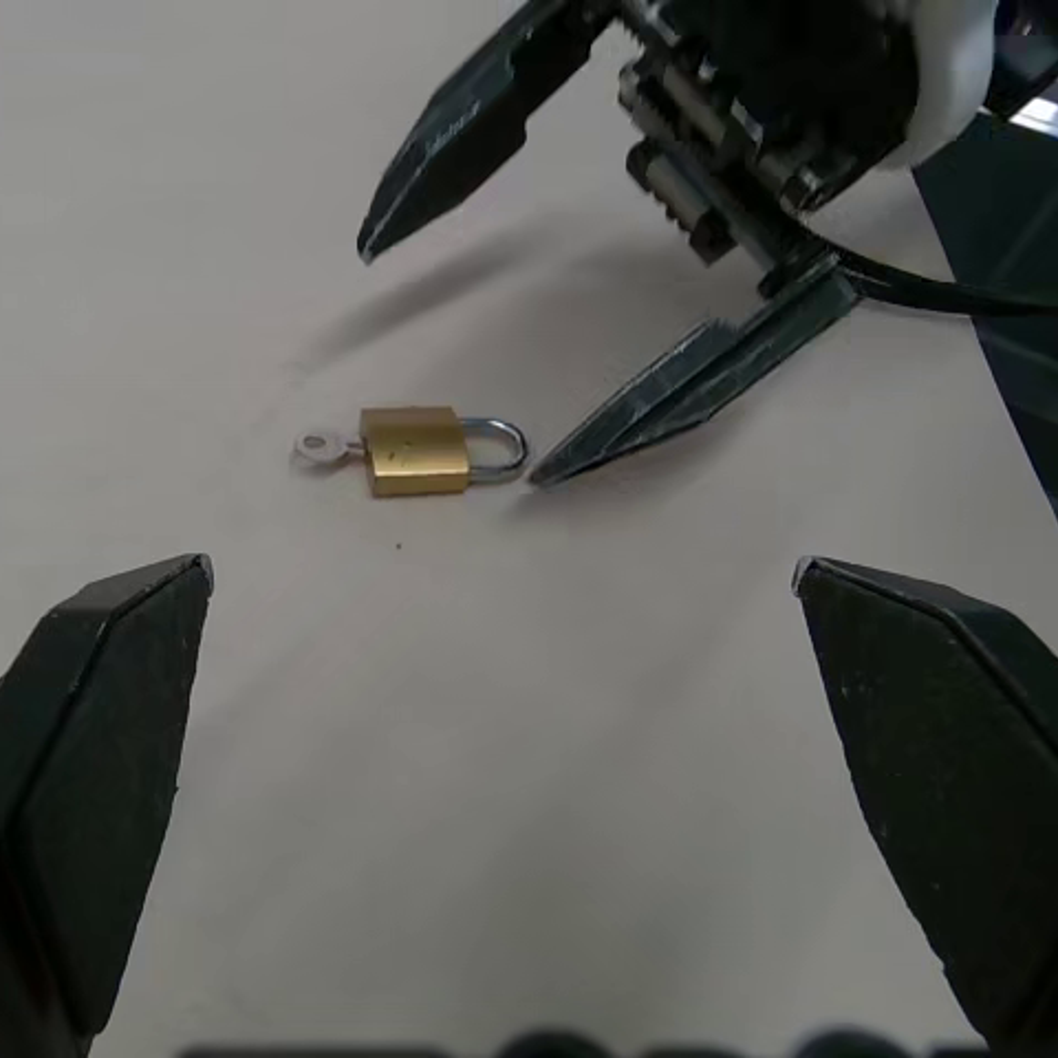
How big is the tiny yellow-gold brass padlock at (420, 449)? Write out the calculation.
Actual size ≈ 2.7 cm
Edges: (363, 453), (467, 447)
Size in pixels = √((467 - 363)² + (453 - 447)²) = 104 px
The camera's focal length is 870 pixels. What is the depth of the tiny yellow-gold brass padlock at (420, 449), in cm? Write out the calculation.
Distance from the camera = focal length · actual size / size in pixels = 870 · 2.7 / 104 = 22.6 cm
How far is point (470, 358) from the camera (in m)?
0.26
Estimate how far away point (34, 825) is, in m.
0.06
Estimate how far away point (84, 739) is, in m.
0.07
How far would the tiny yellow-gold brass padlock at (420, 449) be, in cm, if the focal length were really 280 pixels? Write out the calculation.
Distance from the camera = focal length · actual size / size in pixels = 280 · 2.7 / 104 = 7.3 cm
